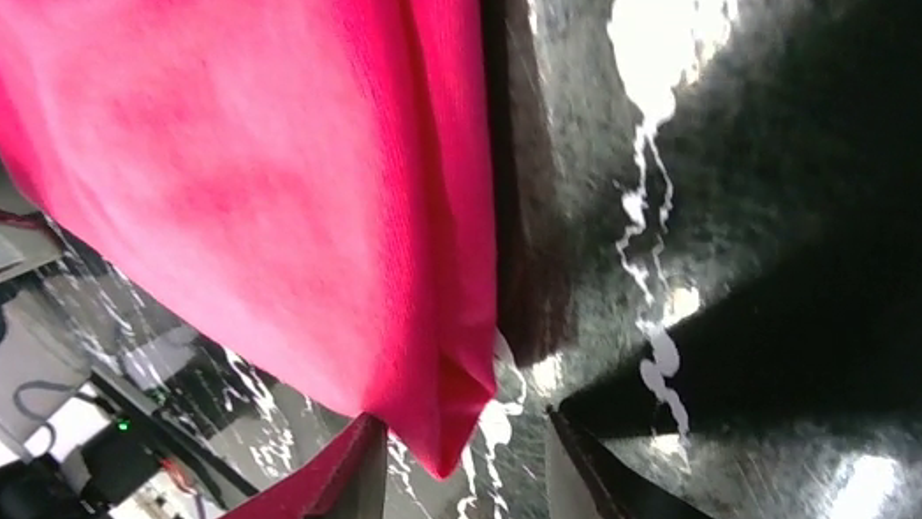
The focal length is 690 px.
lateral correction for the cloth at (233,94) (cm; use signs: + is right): -4
